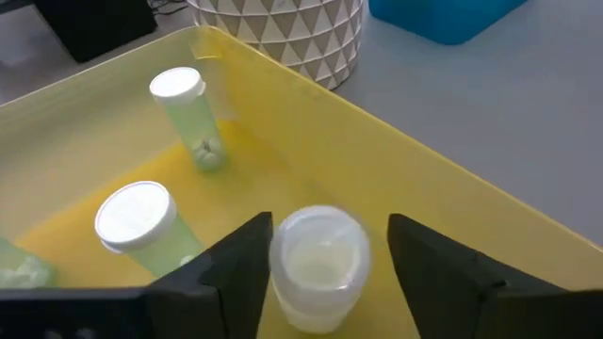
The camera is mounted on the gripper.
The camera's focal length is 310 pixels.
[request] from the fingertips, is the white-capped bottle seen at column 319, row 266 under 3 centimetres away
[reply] Yes
